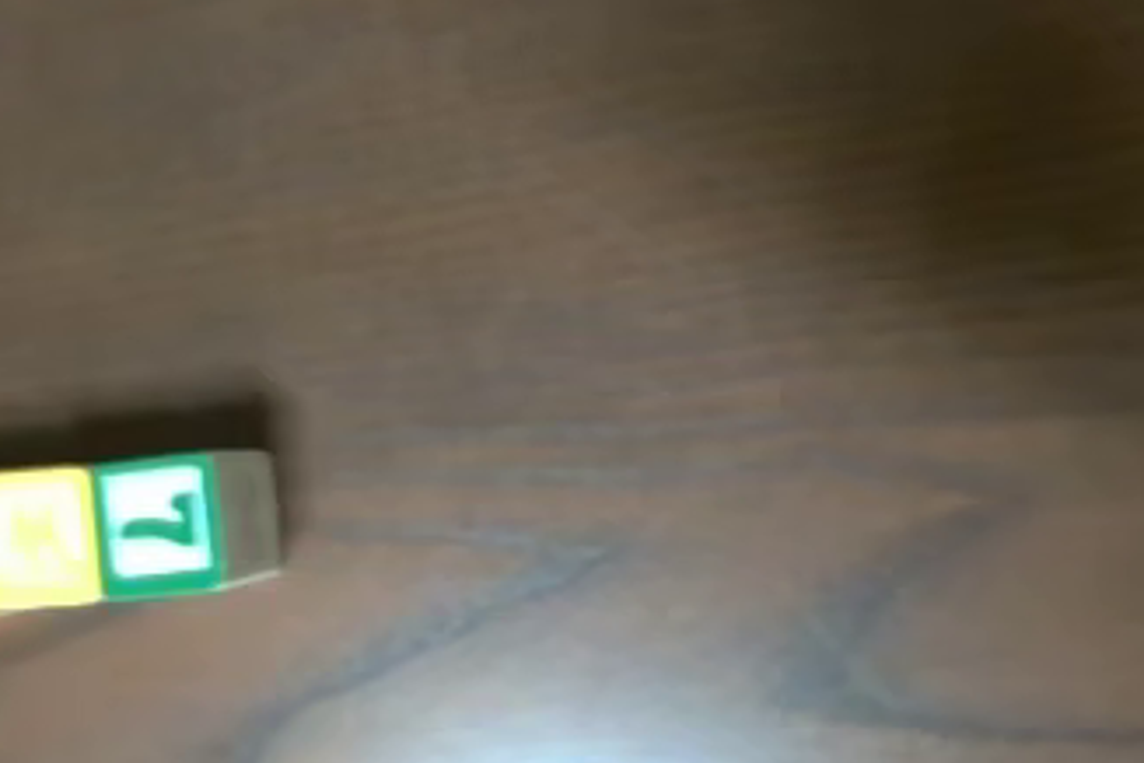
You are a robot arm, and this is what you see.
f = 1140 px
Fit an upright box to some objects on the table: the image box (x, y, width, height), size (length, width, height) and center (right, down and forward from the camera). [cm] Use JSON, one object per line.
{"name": "wooden block", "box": [94, 452, 186, 146], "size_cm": [3.1, 2.9, 3.1], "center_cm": [-8.4, 3.2, 25.5]}

